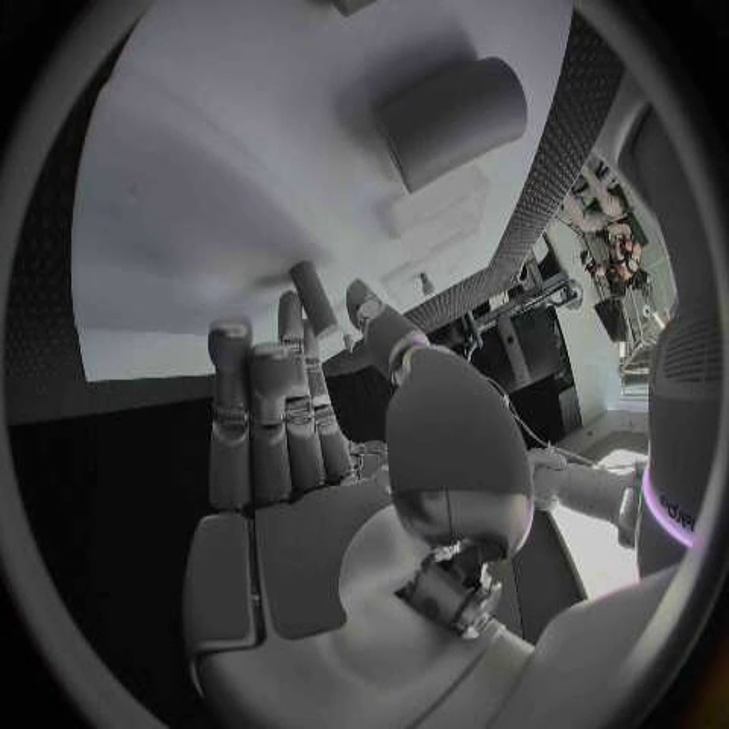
distance camera the point at (277,179)
I need it in m. Round it.
0.07 metres

Along the viewing direction, how far away is the point at (336,205) (m)? Round it.
0.10 metres

Range to the point at (353,252) (m)? Round it.
0.15 metres

how far away is the point at (290,167) from the camera in this shot
I need it in m. Round it.
0.07 metres

i need the depth for the point at (439,299)
I need it in m. Round it.
0.39 metres

the depth at the point at (506,249) (m)? Round it.
0.27 metres

